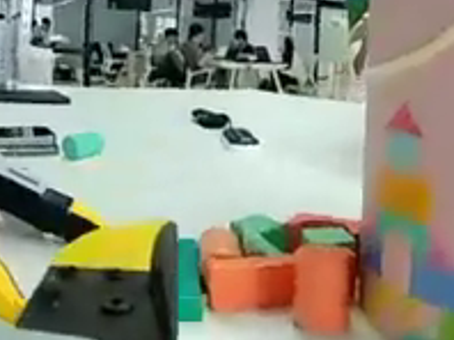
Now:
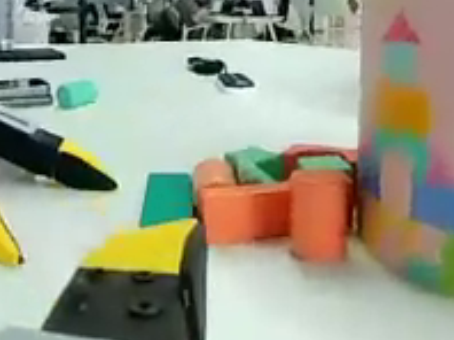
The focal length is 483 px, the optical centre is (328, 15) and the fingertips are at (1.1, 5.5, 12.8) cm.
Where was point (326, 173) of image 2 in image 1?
[330, 247]
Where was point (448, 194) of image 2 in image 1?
[446, 276]
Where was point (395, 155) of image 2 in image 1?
[396, 236]
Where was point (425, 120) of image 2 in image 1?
[425, 208]
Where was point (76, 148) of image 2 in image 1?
[85, 209]
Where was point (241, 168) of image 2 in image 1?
[247, 238]
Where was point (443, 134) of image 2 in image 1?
[443, 221]
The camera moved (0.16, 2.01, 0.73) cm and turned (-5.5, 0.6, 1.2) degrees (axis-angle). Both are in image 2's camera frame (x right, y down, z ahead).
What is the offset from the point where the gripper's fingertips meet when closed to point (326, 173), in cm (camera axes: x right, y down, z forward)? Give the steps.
Match in image 1: (330, 247)
Lens distortion: too large to triangulate
Estimated depth ≈ 24.0 cm
Right of the camera ≈ -0.1 cm
Down from the camera ≈ 8.2 cm
Offset = (right, down, depth) - fingertips = (-0.1, 8.2, 24.0) - (1.1, 5.5, 12.8) = (-1.2, 2.7, 11.2) cm
Between the fingers? no
